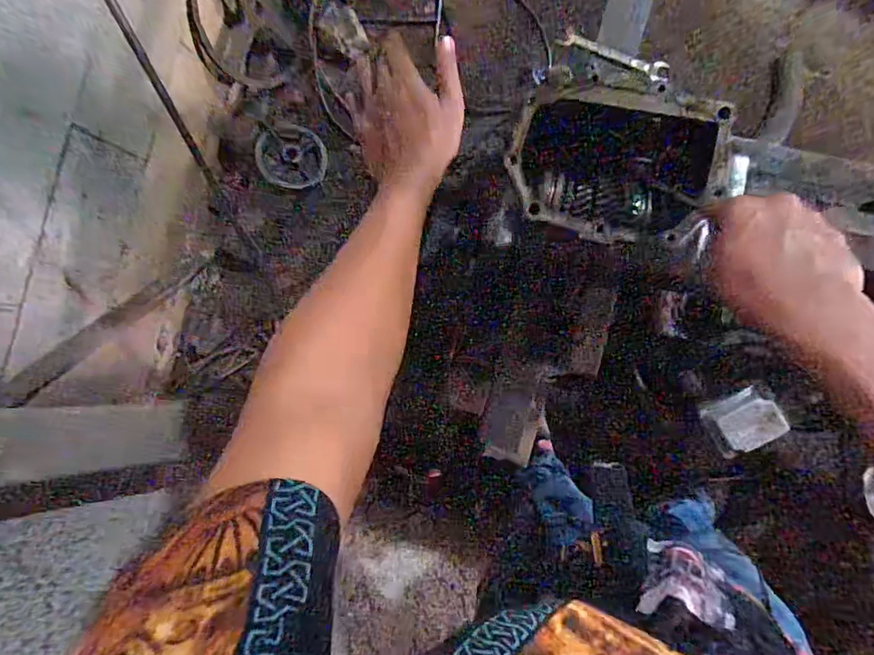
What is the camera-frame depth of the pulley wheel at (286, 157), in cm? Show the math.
Edges: (254, 156), (327, 156)
Real span across the line of sight ~ 19.9 cm
Span in the image = 327 - 254 = 73 px
Focal length ~ 520 px
Depth = focal length * real span / span in the image = 520 * 19.9 / 73 = 141.8 cm
